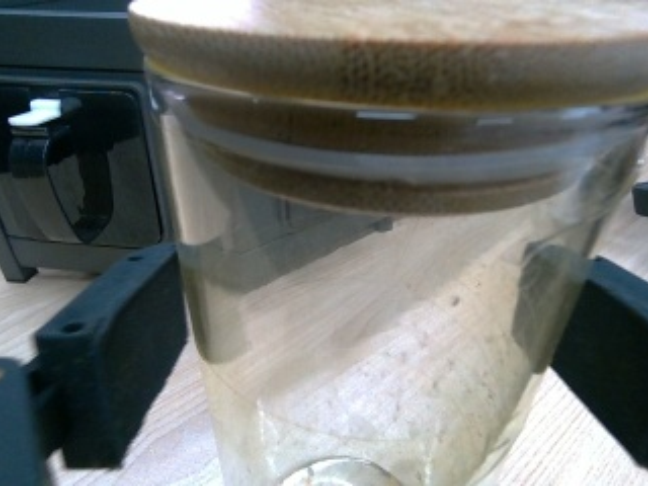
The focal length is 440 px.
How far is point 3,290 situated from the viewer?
0.25m

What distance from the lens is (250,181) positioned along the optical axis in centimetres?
4.6

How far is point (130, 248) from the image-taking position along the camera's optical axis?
0.23m

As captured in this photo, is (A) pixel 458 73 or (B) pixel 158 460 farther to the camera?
(B) pixel 158 460

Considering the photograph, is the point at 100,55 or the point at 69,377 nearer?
the point at 69,377

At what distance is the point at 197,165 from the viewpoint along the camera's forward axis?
49 mm

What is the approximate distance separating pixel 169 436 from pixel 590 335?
0.518 ft

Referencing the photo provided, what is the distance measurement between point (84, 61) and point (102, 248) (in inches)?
3.80

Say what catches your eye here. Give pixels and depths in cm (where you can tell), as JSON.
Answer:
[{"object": "round wooden lid", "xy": [420, 47], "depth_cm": 3.2}, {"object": "jar", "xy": [389, 335]}]

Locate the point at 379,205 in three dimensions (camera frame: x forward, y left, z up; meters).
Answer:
(0.043, -0.005, 0.004)

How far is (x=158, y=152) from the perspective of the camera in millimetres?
196

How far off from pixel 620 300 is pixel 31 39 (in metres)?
0.22

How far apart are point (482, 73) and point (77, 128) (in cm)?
20.1

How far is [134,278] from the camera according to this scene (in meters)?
0.08

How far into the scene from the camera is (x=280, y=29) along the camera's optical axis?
3.5 cm

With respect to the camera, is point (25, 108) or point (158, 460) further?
point (25, 108)

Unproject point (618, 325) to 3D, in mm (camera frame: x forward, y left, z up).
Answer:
(72, -48, -13)

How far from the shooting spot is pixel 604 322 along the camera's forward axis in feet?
0.25
